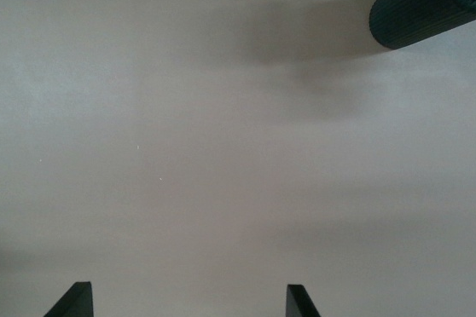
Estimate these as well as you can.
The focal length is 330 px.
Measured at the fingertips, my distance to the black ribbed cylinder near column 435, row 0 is 0.44 meters.
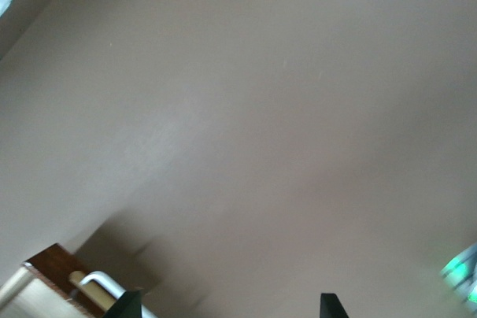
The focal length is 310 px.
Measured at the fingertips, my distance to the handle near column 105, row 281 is 0.42 meters.
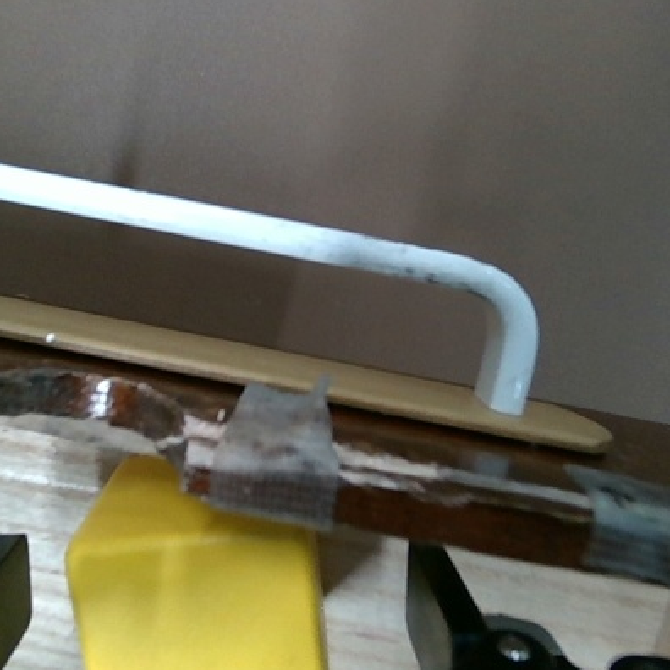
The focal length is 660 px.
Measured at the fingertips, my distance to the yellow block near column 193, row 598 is 0.03 meters.
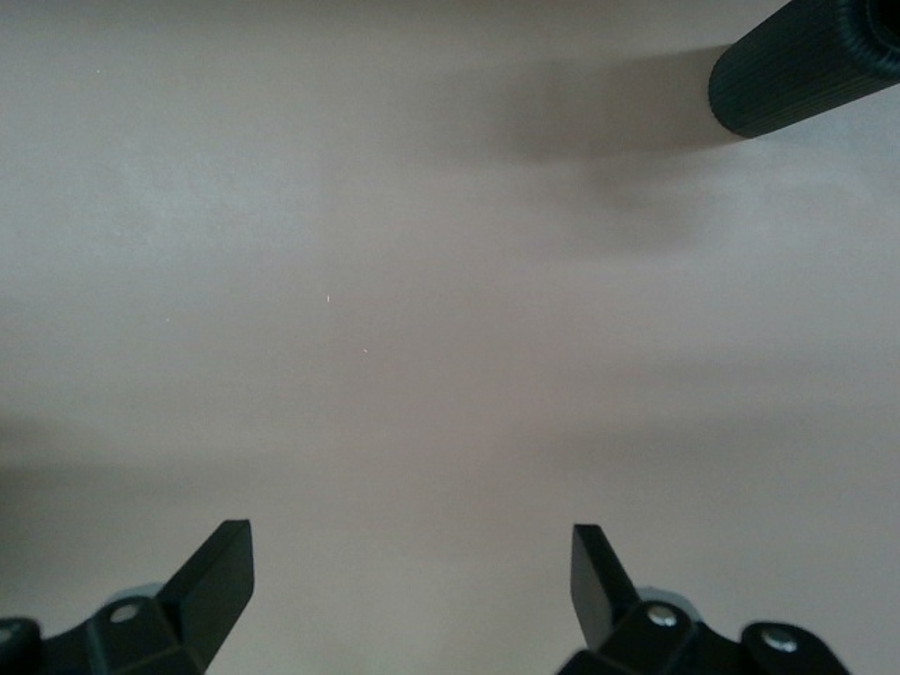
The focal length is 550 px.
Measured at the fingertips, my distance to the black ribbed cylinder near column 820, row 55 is 0.44 meters.
